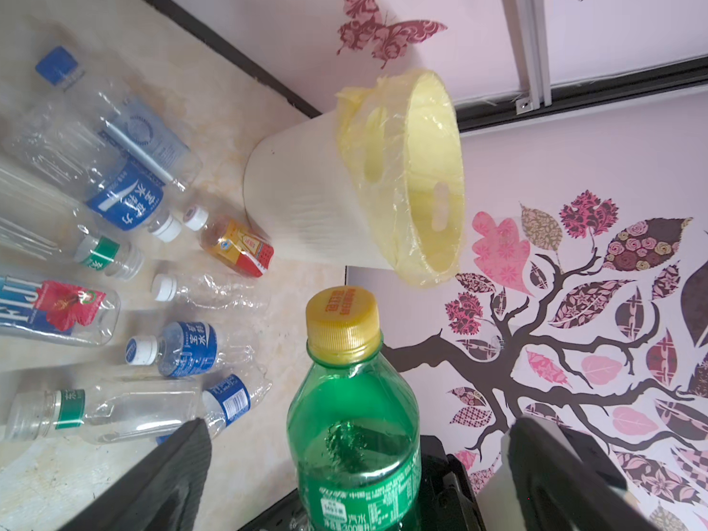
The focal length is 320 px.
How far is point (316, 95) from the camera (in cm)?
68.7
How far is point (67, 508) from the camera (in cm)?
34.3
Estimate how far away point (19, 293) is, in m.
0.274
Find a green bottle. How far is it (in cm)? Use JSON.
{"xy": [353, 414], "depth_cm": 13.4}
